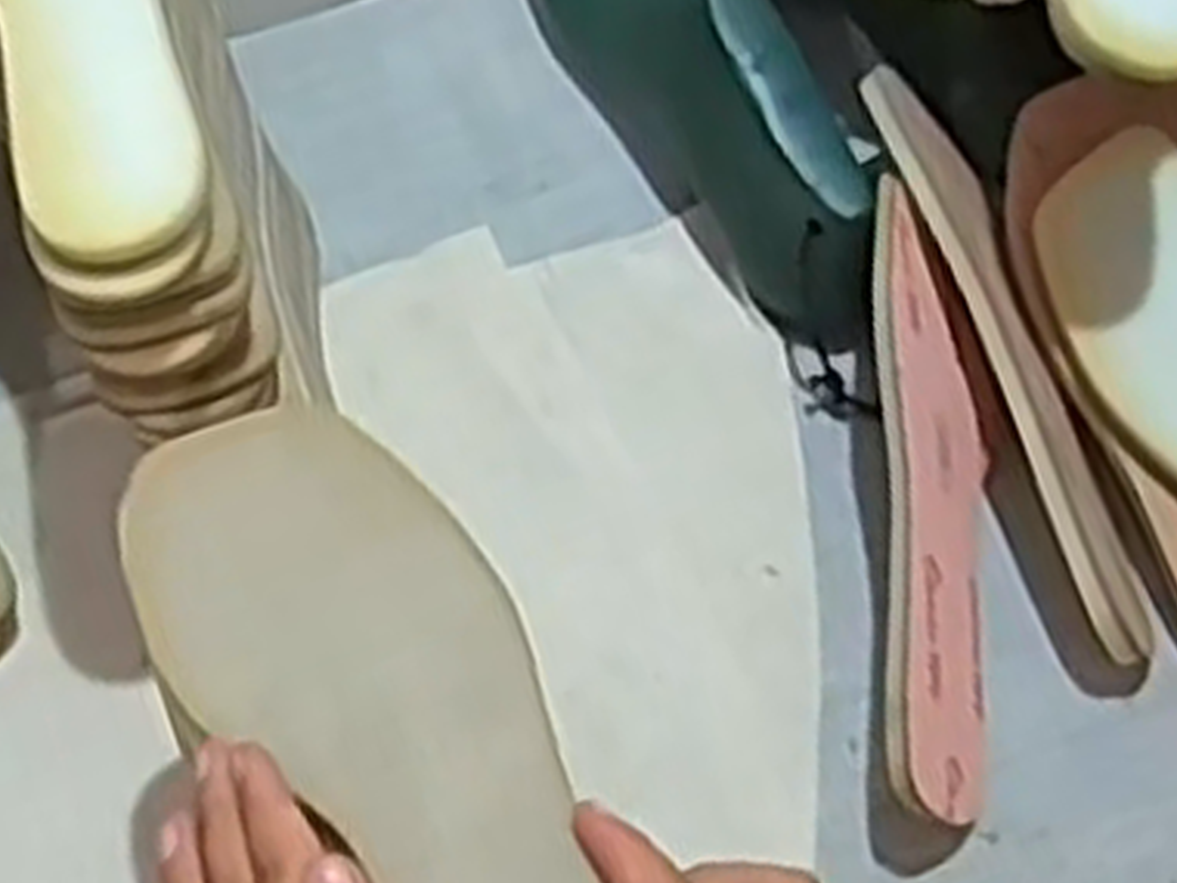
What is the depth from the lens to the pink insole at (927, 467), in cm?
66.6
